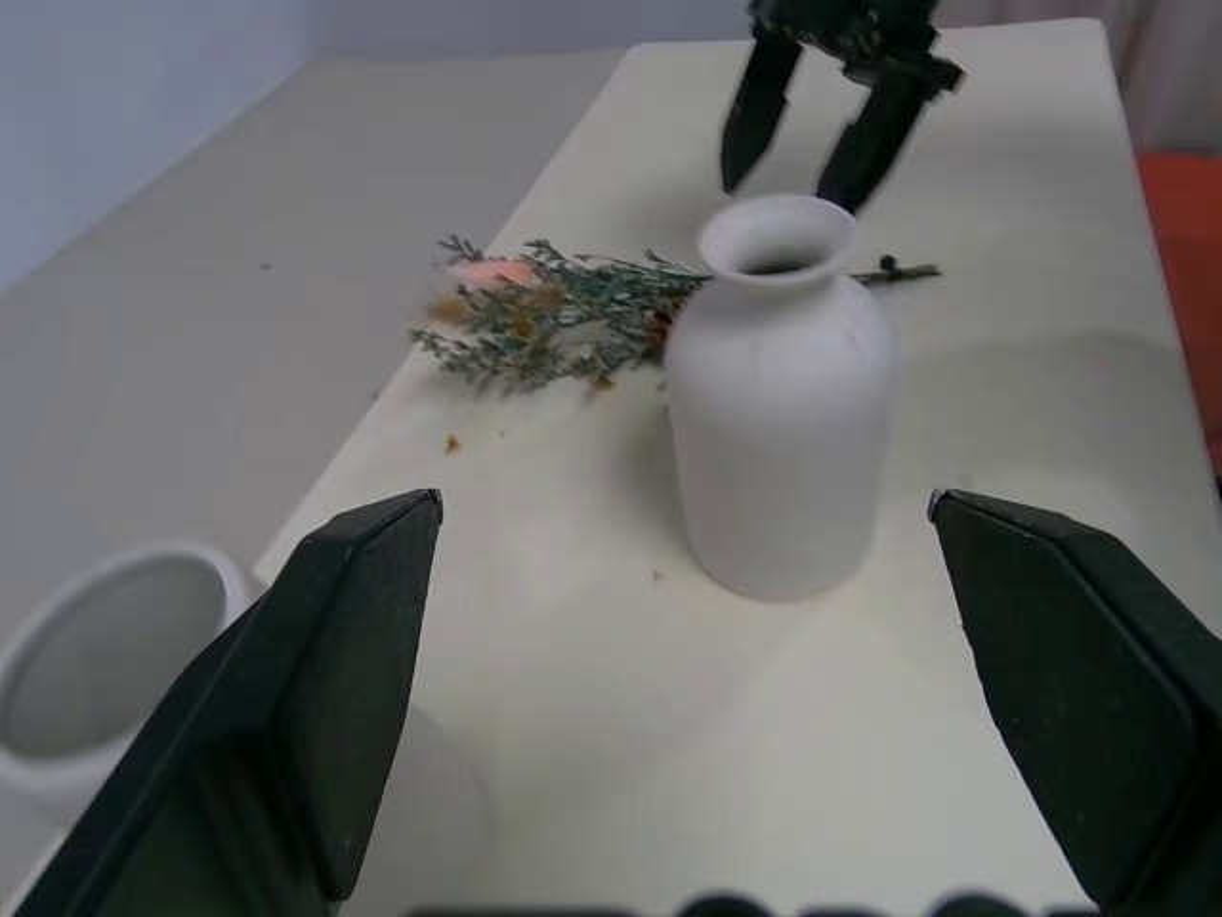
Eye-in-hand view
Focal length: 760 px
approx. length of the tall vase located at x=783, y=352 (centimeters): 14.0
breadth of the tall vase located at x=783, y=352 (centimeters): 7.1
